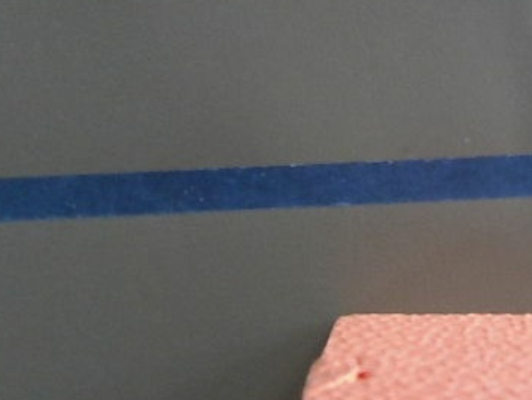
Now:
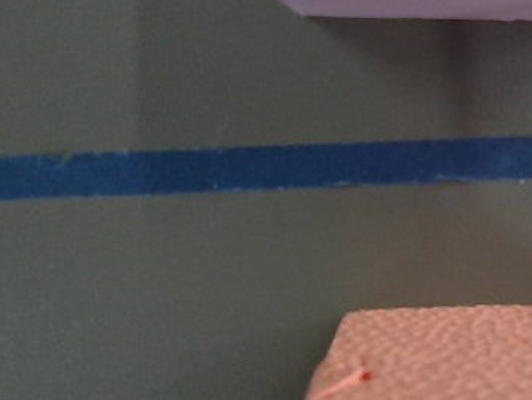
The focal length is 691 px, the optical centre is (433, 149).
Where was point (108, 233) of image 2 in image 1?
out of view
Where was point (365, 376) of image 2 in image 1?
moved
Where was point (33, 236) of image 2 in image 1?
out of view
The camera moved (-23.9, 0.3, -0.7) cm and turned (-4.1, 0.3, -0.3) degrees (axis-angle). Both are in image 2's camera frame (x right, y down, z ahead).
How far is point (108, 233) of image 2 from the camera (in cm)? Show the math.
In image 1: out of view, so can't triangulate
Depth: about 15.7 cm
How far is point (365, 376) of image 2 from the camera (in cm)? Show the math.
In image 1: it moved, so can't triangulate
Depth: about 12.0 cm
